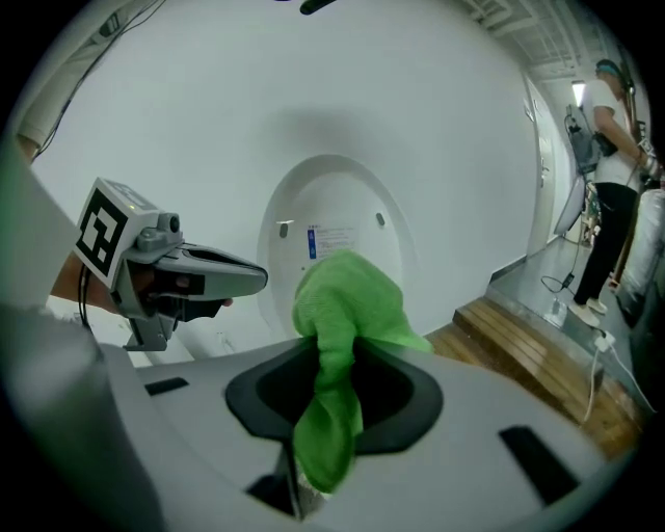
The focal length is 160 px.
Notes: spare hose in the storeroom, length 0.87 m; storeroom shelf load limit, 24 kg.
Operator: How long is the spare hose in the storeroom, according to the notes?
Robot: The notes say the spare hose is 0.87 m long.
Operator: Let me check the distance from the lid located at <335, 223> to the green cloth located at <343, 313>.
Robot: approximately 0.344 meters
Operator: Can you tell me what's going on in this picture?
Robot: A gripper holds a cloth in front of a raised white toilet lid, with a second hand-held device on the left and a person standing in the background on the right.
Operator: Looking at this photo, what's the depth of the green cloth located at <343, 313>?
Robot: approximately 0.099 meters
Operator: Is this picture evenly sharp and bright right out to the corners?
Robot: No, the corners fall away to black and the edges look blurry, as with a fisheye lens.
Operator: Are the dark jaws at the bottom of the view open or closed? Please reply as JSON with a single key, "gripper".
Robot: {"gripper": "closed"}
